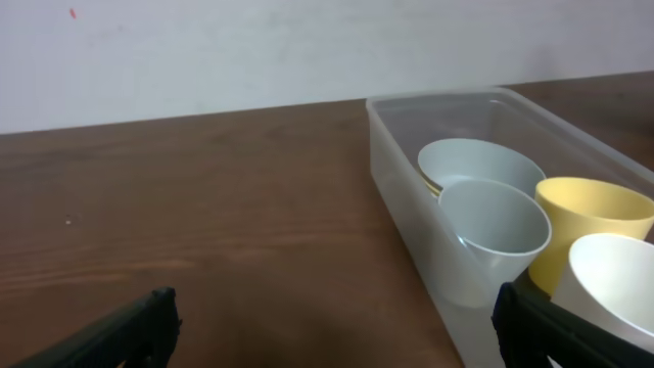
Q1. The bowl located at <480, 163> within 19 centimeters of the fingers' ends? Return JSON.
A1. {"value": false}

